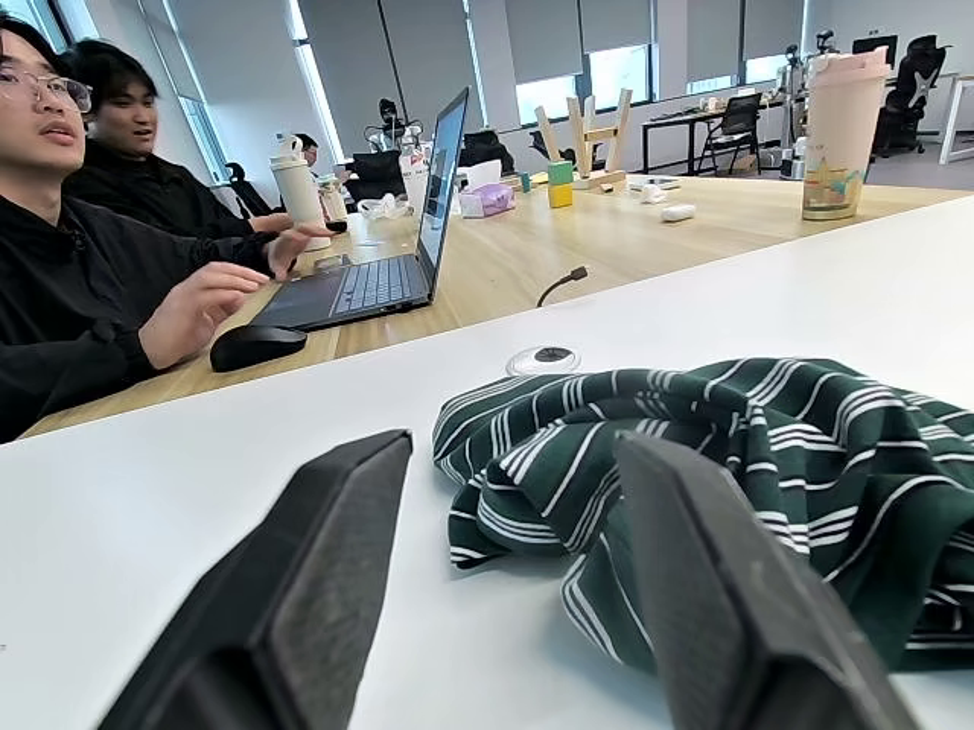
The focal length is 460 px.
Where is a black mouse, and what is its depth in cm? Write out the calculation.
Location: (245, 345)
Opposite edges: (252, 325), (262, 361)
Span in pixels = sqrt((262 - 252)**2 + (361 - 325)**2) = 37 px
Real span ~ 4.0 cm
Distance = focal length * real span / span in pixels = 460 * 4.0 / 37 = 49.7 cm
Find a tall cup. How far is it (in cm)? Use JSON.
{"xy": [846, 84], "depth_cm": 51.0}
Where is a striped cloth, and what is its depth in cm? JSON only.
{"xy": [854, 467], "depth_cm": 14.4}
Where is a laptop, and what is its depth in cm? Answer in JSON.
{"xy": [393, 285], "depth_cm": 62.1}
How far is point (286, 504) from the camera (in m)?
0.07
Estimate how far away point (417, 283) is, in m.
0.61
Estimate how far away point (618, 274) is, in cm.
51.2
